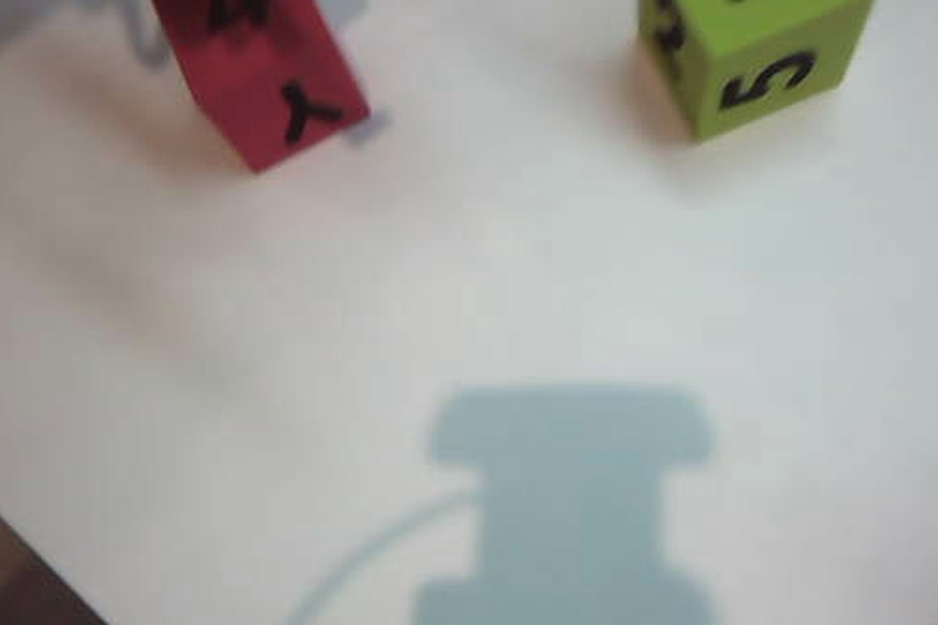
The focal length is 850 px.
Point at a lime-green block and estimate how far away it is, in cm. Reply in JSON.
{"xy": [751, 34], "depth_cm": 24.4}
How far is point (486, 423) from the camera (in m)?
0.28
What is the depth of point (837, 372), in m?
0.27
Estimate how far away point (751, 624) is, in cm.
25.2
